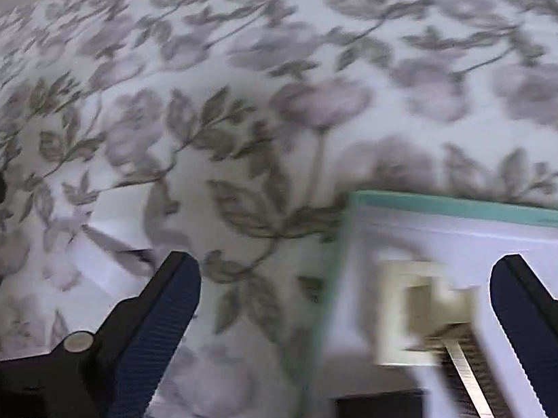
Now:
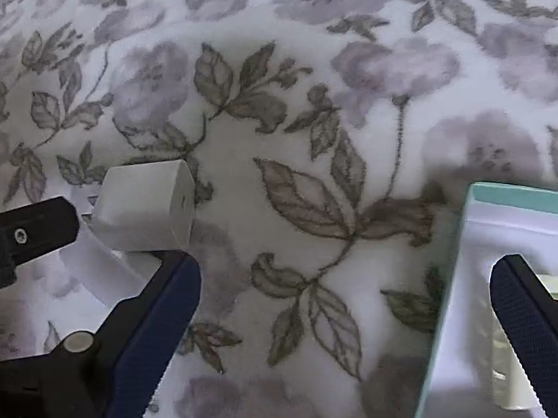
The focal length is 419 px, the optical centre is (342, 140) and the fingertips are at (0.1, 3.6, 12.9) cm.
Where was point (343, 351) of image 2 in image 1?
[268, 323]
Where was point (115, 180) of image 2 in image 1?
[105, 199]
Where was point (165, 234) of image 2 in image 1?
[142, 238]
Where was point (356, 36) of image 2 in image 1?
[290, 78]
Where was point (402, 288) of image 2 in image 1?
[314, 275]
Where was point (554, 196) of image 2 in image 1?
[433, 200]
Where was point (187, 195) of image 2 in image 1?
[158, 209]
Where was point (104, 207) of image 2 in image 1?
[97, 219]
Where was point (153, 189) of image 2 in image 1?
[132, 204]
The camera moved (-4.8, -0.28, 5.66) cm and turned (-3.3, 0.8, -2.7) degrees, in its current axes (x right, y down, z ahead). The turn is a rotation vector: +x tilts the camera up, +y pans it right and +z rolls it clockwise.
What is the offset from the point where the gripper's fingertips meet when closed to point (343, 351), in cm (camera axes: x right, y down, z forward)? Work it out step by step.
Match in image 1: (268, 323)
Lens distortion: too large to triangulate
Depth by eye ≈ 15.9 cm
Right of the camera ≈ 0.0 cm
Down from the camera ≈ 8.8 cm
Offset = (right, down, depth) - fingertips = (0.0, 8.8, 15.9) - (0.1, 3.6, 12.9) = (-0.1, 5.2, 3.0) cm
Would closing now pinch that exact spot? no
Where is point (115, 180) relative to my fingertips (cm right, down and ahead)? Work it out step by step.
Match in image 1: (105, 199)
Lens distortion: too large to triangulate
Depth by eye ≈ 18.1 cm
Right of the camera ≈ -11.0 cm
Down from the camera ≈ 1.9 cm
Offset = (right, down, depth) - fingertips = (-11.0, 1.9, 18.1) - (0.1, 3.6, 12.9) = (-11.1, -1.7, 5.2) cm
Would closing now pinch that exact spot? no
